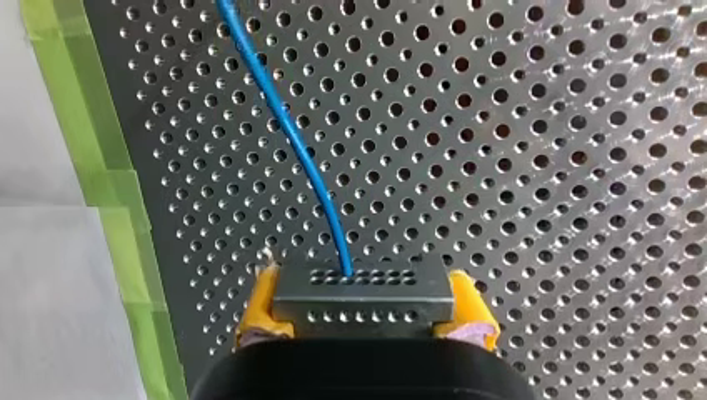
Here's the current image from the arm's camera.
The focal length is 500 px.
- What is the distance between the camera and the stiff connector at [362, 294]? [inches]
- I'd say 4.4 in.
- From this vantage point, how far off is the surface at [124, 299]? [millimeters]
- The surface at [124, 299] sits about 407 mm away.
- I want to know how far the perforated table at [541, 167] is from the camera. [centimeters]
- Roughly 29.7 cm.
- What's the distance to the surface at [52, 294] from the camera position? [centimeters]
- It's 43.3 cm away.
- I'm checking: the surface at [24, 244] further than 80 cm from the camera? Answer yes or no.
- No.
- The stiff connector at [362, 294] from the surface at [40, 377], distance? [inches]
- Approximately 19.8 in.
